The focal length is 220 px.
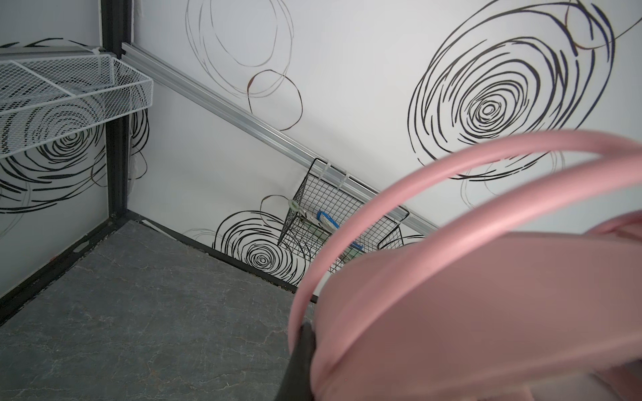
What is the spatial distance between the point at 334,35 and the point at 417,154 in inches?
11.08

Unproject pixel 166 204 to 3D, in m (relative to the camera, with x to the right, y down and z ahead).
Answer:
(-0.454, 0.002, 0.665)

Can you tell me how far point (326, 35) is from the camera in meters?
0.404

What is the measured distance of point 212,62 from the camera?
45.3 centimetres

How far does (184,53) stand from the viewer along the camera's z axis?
0.450 meters

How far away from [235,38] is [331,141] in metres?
0.260

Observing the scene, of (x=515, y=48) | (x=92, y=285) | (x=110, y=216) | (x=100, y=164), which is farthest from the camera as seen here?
(x=110, y=216)

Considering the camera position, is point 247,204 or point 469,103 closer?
point 469,103

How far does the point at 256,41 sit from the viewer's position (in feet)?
1.391

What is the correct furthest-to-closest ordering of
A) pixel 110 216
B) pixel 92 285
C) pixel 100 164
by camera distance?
1. pixel 110 216
2. pixel 100 164
3. pixel 92 285

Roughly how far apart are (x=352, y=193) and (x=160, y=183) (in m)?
0.538

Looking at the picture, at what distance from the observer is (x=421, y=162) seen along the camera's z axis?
509 mm

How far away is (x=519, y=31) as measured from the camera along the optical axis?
36.8 centimetres

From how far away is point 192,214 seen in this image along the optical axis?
67.6 cm

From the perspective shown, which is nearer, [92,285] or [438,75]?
[438,75]

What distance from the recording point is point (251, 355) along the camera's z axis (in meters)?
0.557

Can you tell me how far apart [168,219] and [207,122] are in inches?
13.28

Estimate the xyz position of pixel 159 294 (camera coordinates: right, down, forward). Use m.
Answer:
(-0.388, 0.208, 0.546)

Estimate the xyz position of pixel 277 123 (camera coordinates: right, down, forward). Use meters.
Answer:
(-0.094, -0.169, 0.505)

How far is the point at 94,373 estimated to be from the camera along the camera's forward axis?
41.1cm

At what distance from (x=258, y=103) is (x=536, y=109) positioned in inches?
21.64

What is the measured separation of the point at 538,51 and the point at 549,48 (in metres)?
0.015
